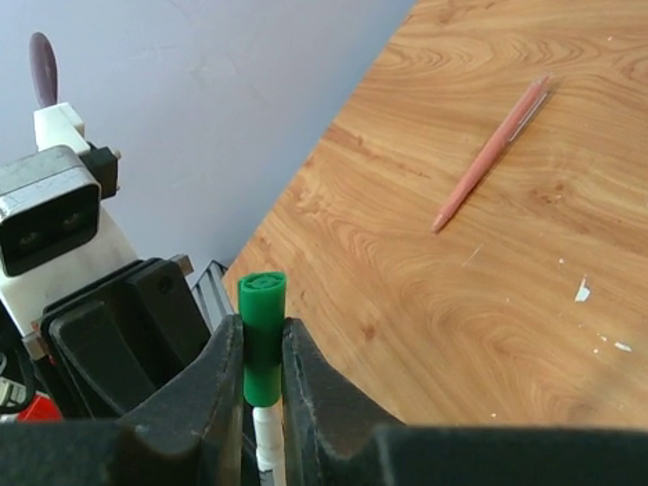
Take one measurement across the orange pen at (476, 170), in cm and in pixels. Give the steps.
Actual size ≈ 14.4 cm
Edges: (432, 228), (549, 77)
Size in pixels = sqrt((549 - 432)^2 + (228 - 77)^2) = 191 px
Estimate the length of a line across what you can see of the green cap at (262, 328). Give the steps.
Actual size ≈ 3.7 cm
Edges: (262, 273), (262, 406)
Size in pixels = 406 - 273 = 133 px
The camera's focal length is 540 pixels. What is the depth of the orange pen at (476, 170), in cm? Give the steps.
Distance from the camera = focal length * actual size / size in pixels = 540 * 14.4 / 191 = 40.7 cm
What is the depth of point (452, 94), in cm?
52.0
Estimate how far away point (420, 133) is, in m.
0.533
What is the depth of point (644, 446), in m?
0.033
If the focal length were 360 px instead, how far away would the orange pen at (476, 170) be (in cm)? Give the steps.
Distance from the camera = focal length * actual size / size in pixels = 360 * 14.4 / 191 = 27.1 cm
